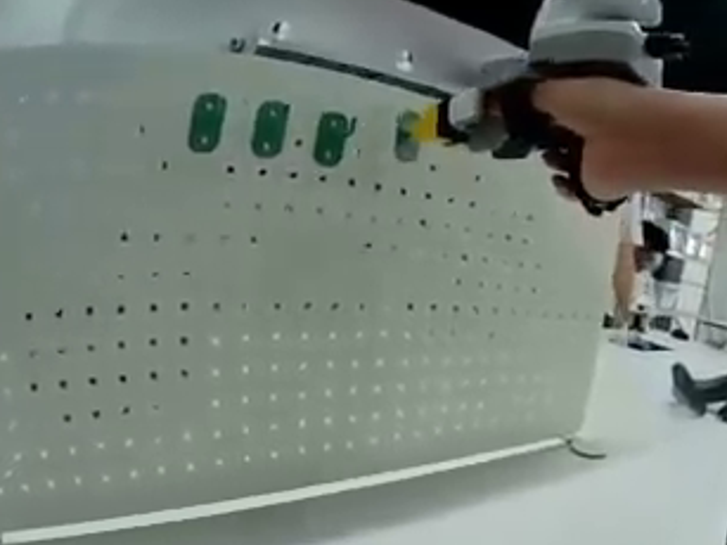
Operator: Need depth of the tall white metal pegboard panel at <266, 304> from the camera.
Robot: Its depth is about 0.402 metres.
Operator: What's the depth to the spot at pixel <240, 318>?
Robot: Its depth is about 0.394 metres.
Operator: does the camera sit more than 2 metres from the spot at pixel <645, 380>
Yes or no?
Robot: No.
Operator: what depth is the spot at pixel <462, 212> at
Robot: Maybe 0.473 metres.
